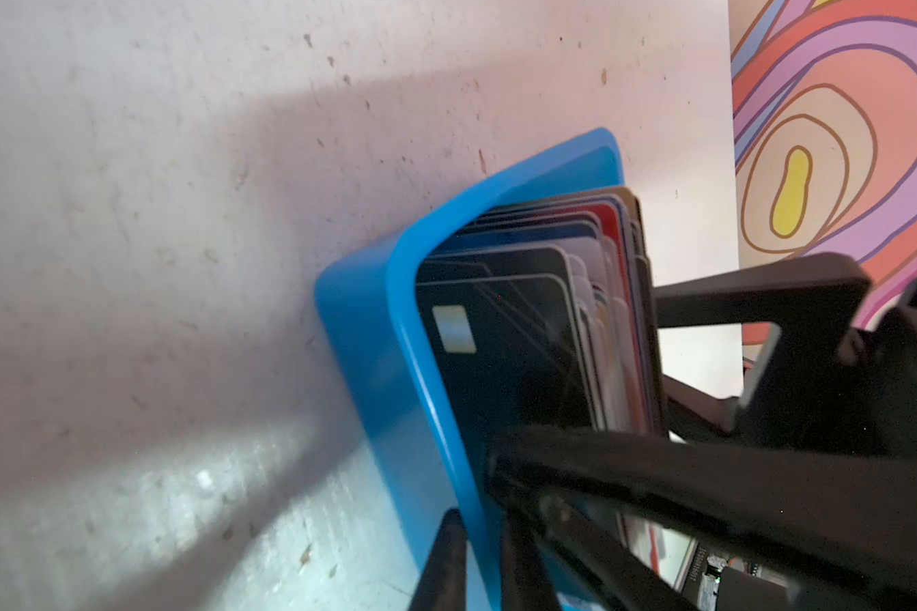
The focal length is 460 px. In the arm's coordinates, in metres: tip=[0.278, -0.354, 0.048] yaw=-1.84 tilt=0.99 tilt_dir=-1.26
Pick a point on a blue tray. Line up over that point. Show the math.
Blue tray: at (444, 487)
Spot straight below the gripper: (366, 494)
Gap right in the picture ≈ -0.010 m, ignoring height (the point only appears right of the landing spot because of the viewpoint)
Gap up in the picture ≈ 0.014 m
Picture right, in the arm's axes = (cos(yaw), sin(yaw)) = (cos(-1.84), sin(-1.84)) = (-0.266, -0.964)
Picture up, in the arm's axes = (-sin(yaw), cos(yaw)) = (0.964, -0.266)
Move = gap right * picture right + gap up * picture up = -0.010 * (-0.266, -0.964) + 0.014 * (0.964, -0.266) = (0.016, 0.006) m
Target = tip + move = (0.278, -0.354) + (0.016, 0.006) = (0.294, -0.348) m
Length of the move = sqrt(0.016^2 + 0.006^2) = 0.017 m
Already lined up (within 0.02 m)? 0.017 < 0.02, so yes
